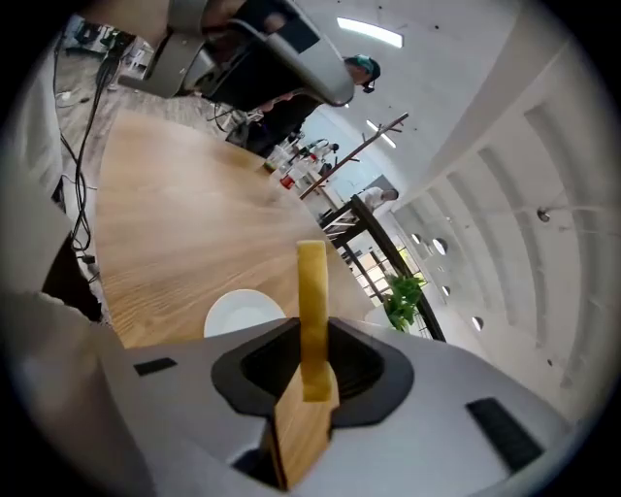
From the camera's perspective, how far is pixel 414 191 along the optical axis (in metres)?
2.696

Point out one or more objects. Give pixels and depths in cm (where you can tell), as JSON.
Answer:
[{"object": "bread", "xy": [312, 301]}, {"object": "plate", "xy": [242, 312], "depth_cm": 21.6}]

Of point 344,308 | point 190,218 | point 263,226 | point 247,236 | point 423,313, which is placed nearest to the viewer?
point 190,218

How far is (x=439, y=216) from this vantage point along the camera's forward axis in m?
4.285

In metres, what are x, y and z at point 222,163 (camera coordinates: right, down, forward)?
(-0.304, -0.277, 0.401)

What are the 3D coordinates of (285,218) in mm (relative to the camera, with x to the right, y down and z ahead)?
(-106, -105, 531)

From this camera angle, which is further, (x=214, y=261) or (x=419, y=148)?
(x=419, y=148)

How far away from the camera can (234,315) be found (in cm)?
20.2

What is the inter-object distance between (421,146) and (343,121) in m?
2.691

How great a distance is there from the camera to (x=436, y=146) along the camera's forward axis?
258.8cm

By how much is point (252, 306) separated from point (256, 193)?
1.249 ft

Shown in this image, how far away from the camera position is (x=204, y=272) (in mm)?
203

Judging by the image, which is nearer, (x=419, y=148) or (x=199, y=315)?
(x=199, y=315)

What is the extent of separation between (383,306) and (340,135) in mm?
5520

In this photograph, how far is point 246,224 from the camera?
34.9 cm

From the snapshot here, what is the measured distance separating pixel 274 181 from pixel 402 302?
2.513 ft

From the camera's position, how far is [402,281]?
50.1 cm

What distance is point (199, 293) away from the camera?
17.9 cm
